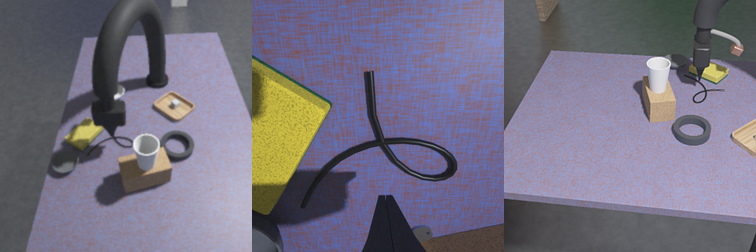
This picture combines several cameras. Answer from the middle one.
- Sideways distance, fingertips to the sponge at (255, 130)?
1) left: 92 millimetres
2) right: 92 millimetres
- 1) left: 92 millimetres
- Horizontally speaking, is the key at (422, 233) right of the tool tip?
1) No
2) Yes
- 2) Yes
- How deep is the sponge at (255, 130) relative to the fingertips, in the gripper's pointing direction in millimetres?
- 17 millimetres.
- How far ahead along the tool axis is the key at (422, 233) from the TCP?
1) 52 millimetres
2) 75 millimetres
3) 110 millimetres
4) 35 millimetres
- 4) 35 millimetres
